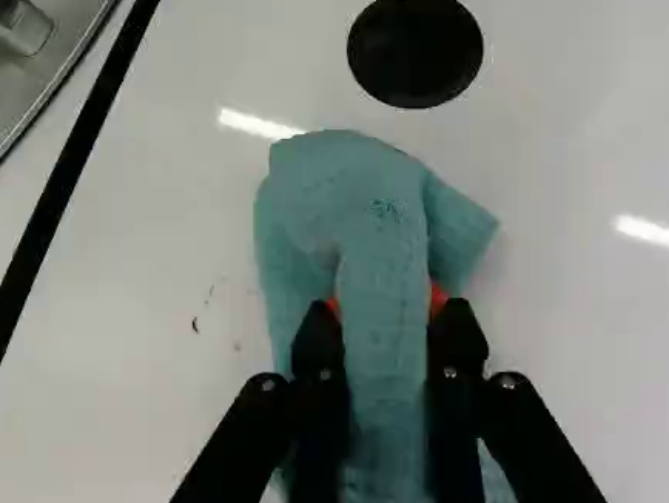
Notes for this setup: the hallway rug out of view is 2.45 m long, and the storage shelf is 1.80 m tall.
Of the spot at (521, 125) and the spot at (136, 71), which sits deeper in the scene?
The spot at (136, 71)
Give the depth of the spot at (551, 273) relative to the camera.
7.7 inches
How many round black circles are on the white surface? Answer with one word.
One
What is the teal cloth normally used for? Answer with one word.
Wiping
Which of the round black disc at (415, 48) or the spot at (591, 425) is the shorter distance from the camera?
The spot at (591, 425)
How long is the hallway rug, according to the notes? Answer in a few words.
2.45 m
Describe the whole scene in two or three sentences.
A black gripper is holding a teal cloth against a glossy white surface. A black circle is near the top, a black stripe runs down the left side, and part of a grey metallic object shows in the top left corner. There are a few small dark marks on the surface and bright reflections of lights.
